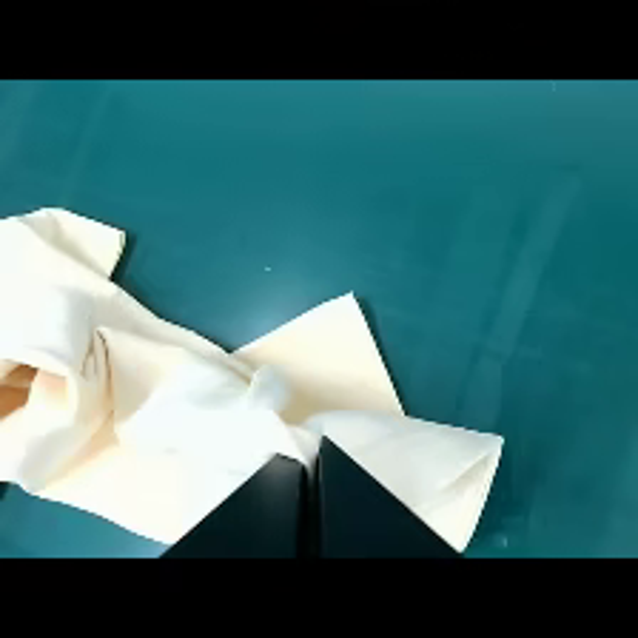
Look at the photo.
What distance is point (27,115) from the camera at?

about 0.541m

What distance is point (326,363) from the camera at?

about 0.430m

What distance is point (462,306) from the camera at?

about 0.425m

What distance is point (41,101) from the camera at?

about 0.540m

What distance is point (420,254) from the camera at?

about 0.437m

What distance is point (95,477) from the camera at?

about 0.418m

